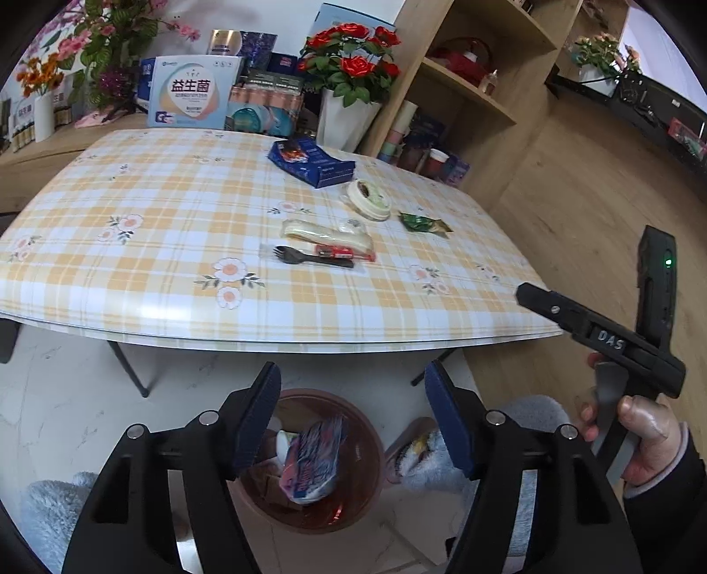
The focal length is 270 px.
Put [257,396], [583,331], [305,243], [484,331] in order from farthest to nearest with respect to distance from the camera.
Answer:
[484,331], [305,243], [583,331], [257,396]

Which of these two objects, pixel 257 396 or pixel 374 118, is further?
pixel 374 118

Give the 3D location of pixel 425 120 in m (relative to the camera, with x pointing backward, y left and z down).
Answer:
(-0.898, -0.294, -0.691)

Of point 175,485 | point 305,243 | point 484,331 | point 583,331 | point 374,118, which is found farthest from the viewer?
point 374,118

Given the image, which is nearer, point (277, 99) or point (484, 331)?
point (484, 331)

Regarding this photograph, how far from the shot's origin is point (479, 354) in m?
0.951

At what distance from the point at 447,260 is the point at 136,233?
0.492 m

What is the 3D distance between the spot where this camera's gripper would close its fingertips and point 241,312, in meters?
0.166

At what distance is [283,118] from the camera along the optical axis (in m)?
0.595

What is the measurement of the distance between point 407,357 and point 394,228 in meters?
0.588

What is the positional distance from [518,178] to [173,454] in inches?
43.88

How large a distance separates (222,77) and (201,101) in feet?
0.305

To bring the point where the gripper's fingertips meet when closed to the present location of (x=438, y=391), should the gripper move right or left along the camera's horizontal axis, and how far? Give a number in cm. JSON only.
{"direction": "right", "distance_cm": 3.4}

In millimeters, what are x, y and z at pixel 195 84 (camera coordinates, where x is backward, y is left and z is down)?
(-496, 437, -589)

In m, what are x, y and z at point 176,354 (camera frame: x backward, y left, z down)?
(-0.639, 0.491, 0.171)

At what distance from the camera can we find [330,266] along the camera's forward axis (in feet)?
1.118

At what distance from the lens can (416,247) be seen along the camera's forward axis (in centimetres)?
45.3

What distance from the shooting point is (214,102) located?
560mm

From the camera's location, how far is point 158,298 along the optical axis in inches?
8.75

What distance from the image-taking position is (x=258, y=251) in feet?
1.028

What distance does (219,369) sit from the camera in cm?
66.7

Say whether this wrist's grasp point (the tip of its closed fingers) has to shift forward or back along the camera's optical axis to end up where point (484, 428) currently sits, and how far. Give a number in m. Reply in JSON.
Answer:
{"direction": "back", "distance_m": 0.061}

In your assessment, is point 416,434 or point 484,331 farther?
point 416,434

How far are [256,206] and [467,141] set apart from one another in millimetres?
933

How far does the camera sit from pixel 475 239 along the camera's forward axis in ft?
1.950

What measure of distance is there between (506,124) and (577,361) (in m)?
0.812

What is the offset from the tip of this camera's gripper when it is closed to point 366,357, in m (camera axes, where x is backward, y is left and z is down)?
(-0.744, -0.049, 0.176)
